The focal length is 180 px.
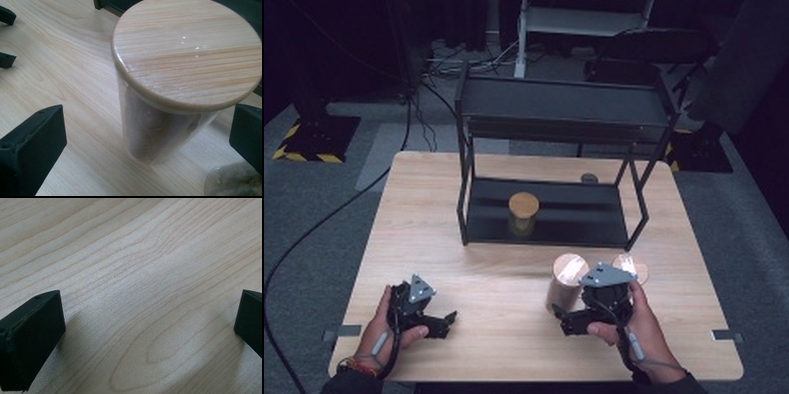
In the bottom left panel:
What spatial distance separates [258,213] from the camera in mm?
94

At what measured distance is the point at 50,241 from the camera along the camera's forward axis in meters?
0.087

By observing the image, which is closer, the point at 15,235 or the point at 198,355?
the point at 198,355

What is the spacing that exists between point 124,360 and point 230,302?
49 millimetres

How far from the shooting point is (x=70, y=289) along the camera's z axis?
7.6 centimetres

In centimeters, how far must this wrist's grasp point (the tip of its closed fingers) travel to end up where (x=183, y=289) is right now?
3.8

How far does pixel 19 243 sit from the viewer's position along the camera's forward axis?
0.087 metres

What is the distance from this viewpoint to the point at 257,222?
0.299ft

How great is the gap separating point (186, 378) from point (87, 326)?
0.134 feet

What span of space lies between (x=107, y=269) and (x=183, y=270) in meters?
0.034

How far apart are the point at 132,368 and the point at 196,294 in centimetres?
3.9

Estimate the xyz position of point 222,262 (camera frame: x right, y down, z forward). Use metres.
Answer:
(0.042, -0.015, 0.081)

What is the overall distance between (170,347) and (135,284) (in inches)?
1.14

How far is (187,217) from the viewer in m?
0.093

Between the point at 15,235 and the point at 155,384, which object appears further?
the point at 15,235

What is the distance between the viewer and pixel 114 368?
0.206 feet

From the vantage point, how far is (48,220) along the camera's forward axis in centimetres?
9.3

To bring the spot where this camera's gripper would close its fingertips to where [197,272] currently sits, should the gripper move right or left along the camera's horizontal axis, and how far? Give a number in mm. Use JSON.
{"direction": "right", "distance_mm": 18}

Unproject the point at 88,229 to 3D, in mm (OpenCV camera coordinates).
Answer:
(-22, -34, 90)

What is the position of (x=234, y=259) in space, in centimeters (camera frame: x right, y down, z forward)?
(4.8, -1.7, 8.1)

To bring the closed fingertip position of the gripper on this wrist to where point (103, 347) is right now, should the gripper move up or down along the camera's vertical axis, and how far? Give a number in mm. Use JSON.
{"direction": "down", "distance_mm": 17}

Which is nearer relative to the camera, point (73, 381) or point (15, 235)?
point (73, 381)

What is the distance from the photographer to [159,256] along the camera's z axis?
8.2cm

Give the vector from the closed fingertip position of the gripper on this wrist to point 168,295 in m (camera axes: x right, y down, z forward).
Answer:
(0.004, -0.002, -0.037)

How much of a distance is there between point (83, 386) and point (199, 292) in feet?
0.188
